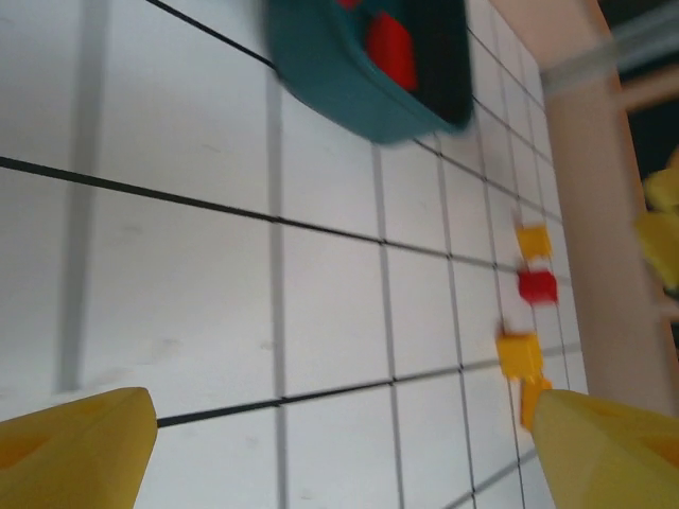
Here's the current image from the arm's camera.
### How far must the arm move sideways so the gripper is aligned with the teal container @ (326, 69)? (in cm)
left: 0.9 cm

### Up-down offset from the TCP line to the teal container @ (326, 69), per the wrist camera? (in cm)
up: 6.2 cm

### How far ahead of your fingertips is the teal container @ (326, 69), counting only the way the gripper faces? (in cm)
approximately 18.8 cm

